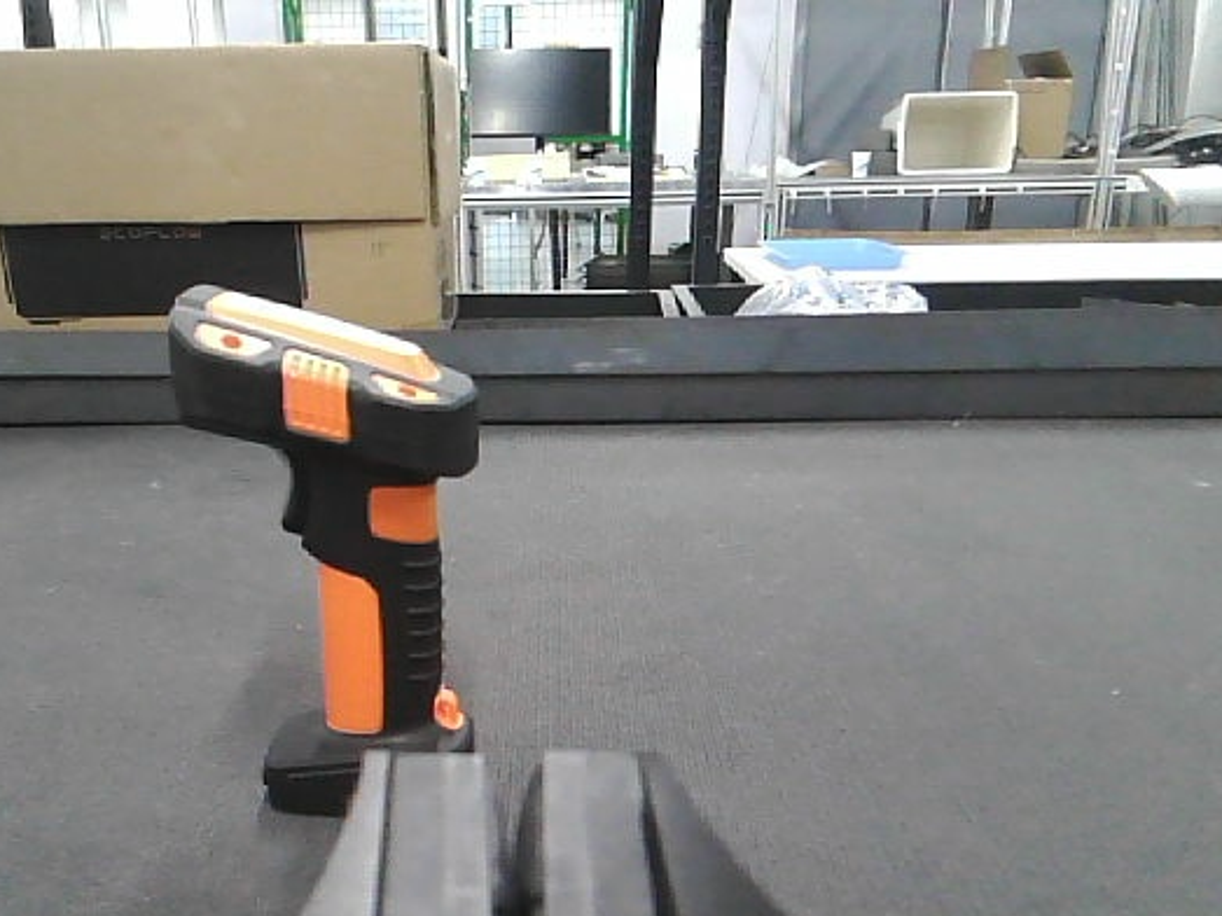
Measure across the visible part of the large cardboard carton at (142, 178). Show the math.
Physical span ≈ 21.4 cm
Endpoints: (142, 49), (144, 322)
Span in the image = √((144 - 142)² + (322 - 49)²) = 273 px
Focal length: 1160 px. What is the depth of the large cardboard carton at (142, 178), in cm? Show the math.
Depth = focal length × physical span / span in the image = 1160 × 21.4 / 273 = 90.9 cm
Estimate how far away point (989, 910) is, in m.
0.368
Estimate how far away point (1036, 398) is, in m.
0.928
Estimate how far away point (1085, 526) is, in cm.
69.5
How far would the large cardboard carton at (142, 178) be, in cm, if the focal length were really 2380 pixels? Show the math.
Depth = focal length × physical span / span in the image = 2380 × 21.4 / 273 = 186.6 cm
